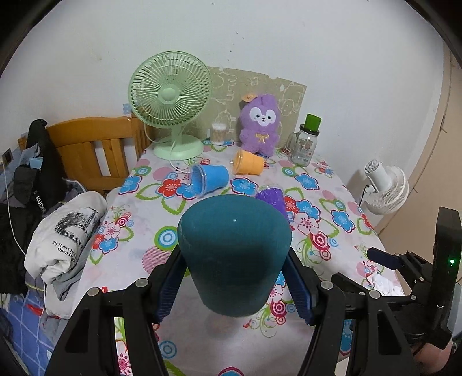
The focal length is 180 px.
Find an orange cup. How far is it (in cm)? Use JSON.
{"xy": [246, 162], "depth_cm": 46.3}
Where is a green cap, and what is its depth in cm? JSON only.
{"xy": [311, 123], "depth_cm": 50.4}
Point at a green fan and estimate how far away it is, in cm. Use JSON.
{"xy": [170, 88], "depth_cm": 33.7}
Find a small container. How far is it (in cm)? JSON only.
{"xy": [305, 140], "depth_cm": 54.0}
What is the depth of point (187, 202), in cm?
39.3
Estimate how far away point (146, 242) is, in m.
0.30
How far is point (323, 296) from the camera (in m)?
0.07
